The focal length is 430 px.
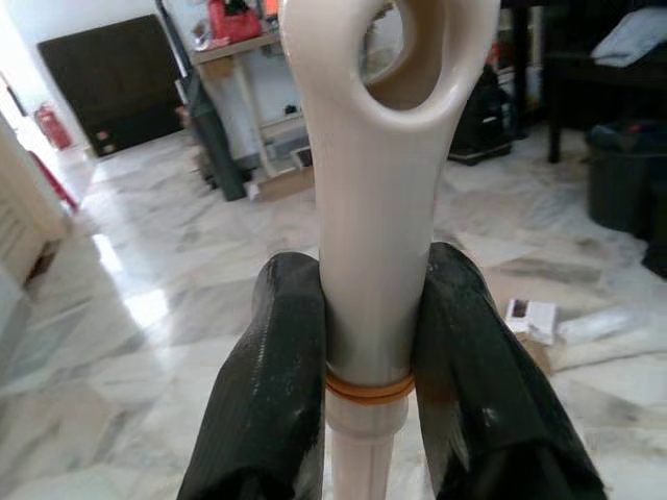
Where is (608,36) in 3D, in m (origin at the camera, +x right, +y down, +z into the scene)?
(0.863, -0.677, 1.353)

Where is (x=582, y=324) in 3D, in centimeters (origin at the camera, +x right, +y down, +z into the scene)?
(60.0, 18.8, 103.7)

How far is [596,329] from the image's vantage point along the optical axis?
3.327 feet

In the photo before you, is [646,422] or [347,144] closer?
[347,144]

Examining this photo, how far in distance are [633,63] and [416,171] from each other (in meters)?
1.61

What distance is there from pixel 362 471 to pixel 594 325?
3.616 feet

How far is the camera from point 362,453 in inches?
4.47

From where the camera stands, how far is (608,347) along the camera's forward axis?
98.5 centimetres

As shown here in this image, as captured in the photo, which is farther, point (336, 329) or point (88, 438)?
point (88, 438)

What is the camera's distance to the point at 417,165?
64 mm

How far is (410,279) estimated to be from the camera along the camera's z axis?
3.00 inches

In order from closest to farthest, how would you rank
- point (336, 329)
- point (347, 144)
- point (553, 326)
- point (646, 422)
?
point (347, 144)
point (336, 329)
point (646, 422)
point (553, 326)

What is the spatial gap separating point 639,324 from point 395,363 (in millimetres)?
1188

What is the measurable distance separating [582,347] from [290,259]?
1.11 m

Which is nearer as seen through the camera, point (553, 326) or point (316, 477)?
point (316, 477)

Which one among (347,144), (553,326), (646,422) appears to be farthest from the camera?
(553,326)

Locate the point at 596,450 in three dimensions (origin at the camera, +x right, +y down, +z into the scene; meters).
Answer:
(0.502, 0.395, 0.820)

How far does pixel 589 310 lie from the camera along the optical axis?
3.567 feet

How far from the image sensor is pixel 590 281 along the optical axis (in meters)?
1.17

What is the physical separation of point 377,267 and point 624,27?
1703 mm

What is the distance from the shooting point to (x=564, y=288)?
117.1 cm

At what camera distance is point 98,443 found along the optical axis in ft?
3.49
